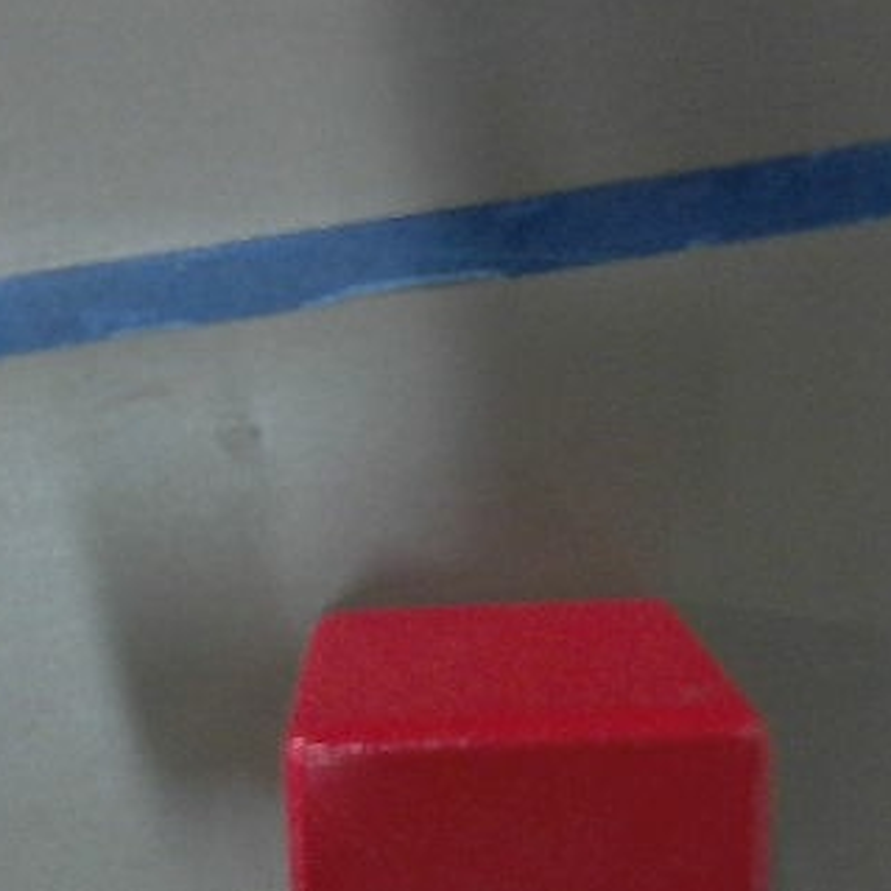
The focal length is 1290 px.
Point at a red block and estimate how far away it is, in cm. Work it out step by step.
Pixel: (532, 800)
Endpoints: (295, 889), (767, 871)
Size in the image = √((767 − 295)² + (889 − 871)²) = 472 px
Physical size ≈ 5.1 cm
Distance = focal length × physical size ÷ size in the image = 1290 × 5.1 ÷ 472 = 13.9 cm
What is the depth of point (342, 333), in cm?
18.1
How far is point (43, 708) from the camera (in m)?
0.192
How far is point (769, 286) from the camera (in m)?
0.178
